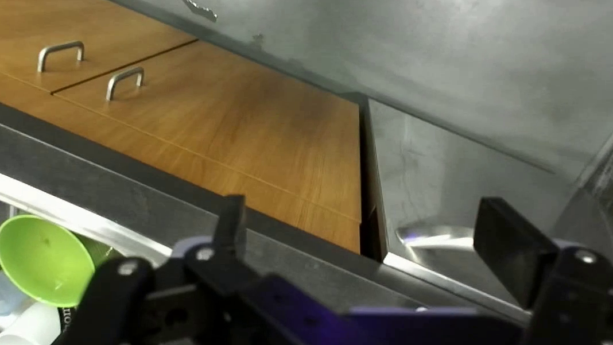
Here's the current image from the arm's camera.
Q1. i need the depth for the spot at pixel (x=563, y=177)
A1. That's 121.0 centimetres.

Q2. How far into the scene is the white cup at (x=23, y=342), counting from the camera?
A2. That's 58.4 centimetres.

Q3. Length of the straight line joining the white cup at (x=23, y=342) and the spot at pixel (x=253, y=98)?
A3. ~56.4 centimetres

